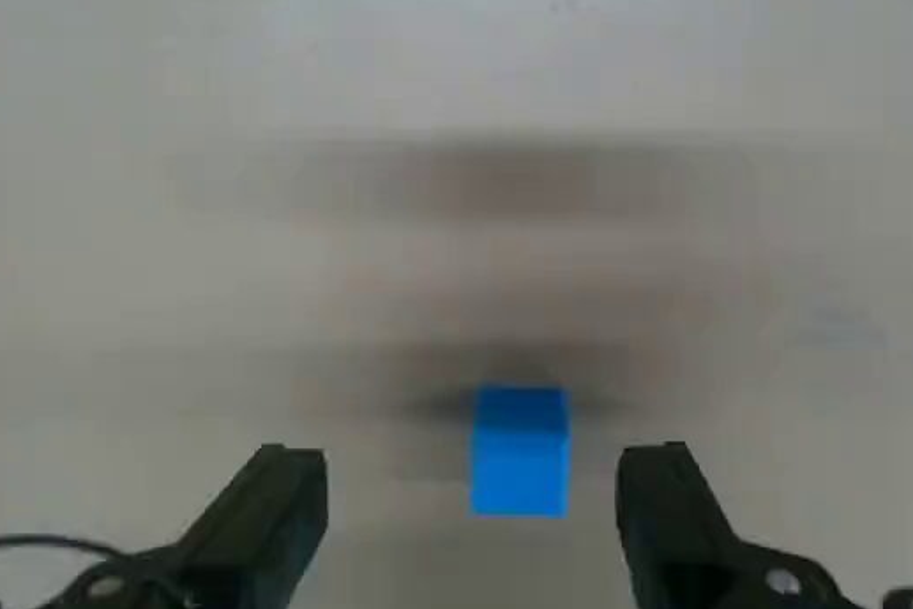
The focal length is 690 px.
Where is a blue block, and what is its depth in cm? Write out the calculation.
Location: (521, 431)
Edge pixels: (520, 389), (520, 514)
Span in the image = 514 − 389 = 125 px
True span ≈ 4.7 cm
Distance = focal length × true span ÷ span in the image = 690 × 4.7 ÷ 125 = 25.9 cm
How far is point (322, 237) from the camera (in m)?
0.259
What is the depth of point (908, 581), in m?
0.302
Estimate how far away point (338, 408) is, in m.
0.278
